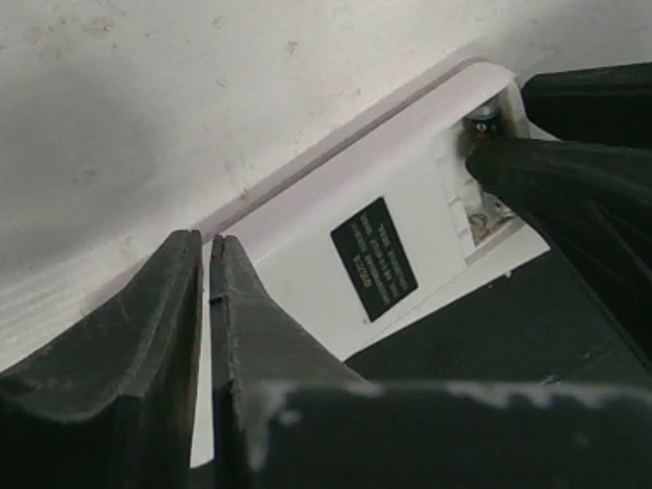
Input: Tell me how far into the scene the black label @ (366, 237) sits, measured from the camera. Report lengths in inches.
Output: 7.5 inches
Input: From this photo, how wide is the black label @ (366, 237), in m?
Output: 0.016 metres
